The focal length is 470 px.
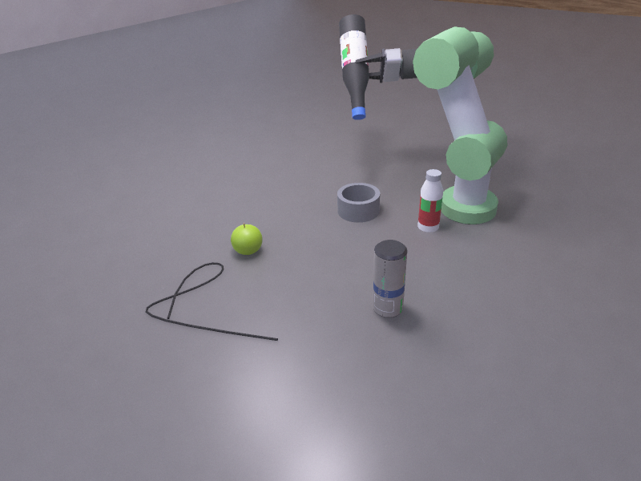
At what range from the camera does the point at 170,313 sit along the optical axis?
85.1 cm

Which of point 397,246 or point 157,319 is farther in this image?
point 157,319

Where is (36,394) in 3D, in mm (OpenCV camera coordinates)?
(-435, 235, 725)

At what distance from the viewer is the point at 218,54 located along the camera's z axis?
2347 mm

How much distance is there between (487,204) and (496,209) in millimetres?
26

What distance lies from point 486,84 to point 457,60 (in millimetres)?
1015

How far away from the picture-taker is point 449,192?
1.085 m

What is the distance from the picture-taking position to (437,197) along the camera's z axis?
97.3 centimetres

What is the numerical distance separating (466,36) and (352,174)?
1.476 ft

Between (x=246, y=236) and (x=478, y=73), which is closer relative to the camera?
(x=246, y=236)

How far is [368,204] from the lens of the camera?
1.043m

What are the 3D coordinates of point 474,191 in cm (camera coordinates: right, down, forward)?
(33.2, -10.4, 101.7)

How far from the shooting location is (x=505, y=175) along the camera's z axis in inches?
47.69

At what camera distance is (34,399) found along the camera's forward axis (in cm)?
71.7

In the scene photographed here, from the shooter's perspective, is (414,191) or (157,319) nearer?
(157,319)

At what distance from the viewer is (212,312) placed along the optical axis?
0.853m

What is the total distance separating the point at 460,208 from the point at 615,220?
336 mm

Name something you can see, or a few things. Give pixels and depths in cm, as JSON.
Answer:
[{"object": "bottle", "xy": [350, 67], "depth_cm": 104.2}, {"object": "can", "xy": [389, 277], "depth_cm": 76.3}]
